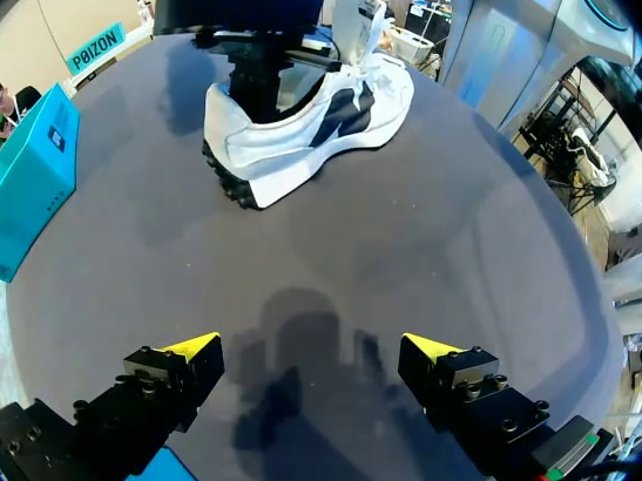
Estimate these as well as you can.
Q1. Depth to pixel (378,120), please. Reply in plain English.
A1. Approximately 25.1 cm.

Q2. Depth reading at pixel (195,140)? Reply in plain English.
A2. I'd estimate 28.6 cm.

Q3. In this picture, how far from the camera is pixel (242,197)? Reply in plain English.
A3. Roughly 23.7 cm from the viewpoint.

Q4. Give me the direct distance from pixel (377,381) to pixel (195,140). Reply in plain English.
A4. Around 35.3 cm, point to point.

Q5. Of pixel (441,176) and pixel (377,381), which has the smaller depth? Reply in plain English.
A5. Pixel (377,381), it seems.

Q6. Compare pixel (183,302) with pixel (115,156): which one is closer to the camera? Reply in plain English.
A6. Pixel (183,302) is closer to the camera.

